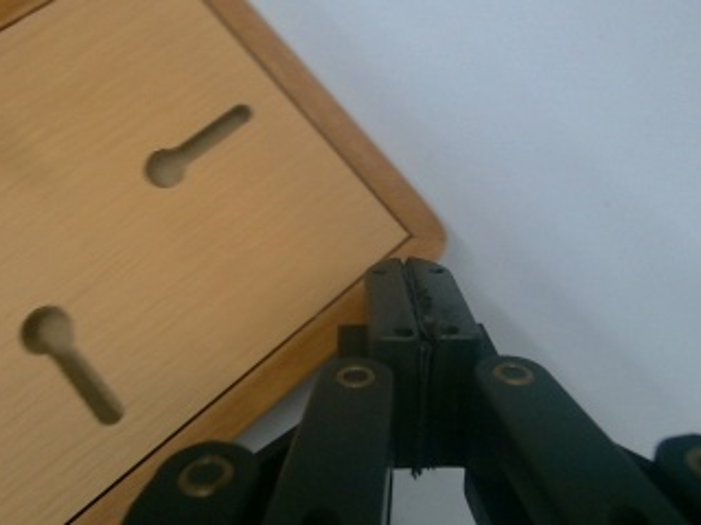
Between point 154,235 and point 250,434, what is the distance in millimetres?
56

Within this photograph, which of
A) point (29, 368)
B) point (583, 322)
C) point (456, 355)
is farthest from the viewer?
point (583, 322)

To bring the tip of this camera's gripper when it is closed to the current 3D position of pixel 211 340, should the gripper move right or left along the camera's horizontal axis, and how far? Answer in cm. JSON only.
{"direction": "left", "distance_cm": 4.6}

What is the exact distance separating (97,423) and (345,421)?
74 mm

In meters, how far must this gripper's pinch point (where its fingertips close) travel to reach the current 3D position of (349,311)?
0.017

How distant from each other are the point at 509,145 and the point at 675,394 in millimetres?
98

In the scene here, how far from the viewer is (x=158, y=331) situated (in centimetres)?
11.5

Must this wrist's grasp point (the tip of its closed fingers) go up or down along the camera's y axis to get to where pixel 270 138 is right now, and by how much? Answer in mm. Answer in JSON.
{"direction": "up", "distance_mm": 41}

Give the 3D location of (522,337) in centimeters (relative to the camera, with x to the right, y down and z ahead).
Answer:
(5.5, 2.4, 15.0)

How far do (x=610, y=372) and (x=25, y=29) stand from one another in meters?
0.207

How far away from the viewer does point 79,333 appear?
0.367 ft

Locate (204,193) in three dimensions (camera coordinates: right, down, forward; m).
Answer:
(-0.038, -0.018, 0.126)

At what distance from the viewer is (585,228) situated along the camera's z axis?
15.9 cm

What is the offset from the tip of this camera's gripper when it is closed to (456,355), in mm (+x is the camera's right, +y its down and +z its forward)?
(5, 9, -35)

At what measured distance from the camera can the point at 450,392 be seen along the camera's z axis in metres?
0.077

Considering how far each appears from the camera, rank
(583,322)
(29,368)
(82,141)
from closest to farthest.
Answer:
(29,368) → (82,141) → (583,322)

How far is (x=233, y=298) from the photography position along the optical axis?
0.396 ft

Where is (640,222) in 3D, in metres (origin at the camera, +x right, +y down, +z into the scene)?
(0.100, -0.014, 0.161)

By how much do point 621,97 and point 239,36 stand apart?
135 millimetres

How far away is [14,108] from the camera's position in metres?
0.131

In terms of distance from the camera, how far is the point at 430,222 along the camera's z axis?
5.88 inches

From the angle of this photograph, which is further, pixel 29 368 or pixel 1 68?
pixel 1 68

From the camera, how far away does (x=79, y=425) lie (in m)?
0.106

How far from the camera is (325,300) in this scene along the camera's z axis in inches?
4.91

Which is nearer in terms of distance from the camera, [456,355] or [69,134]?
[456,355]

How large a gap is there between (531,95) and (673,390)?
11.0 cm
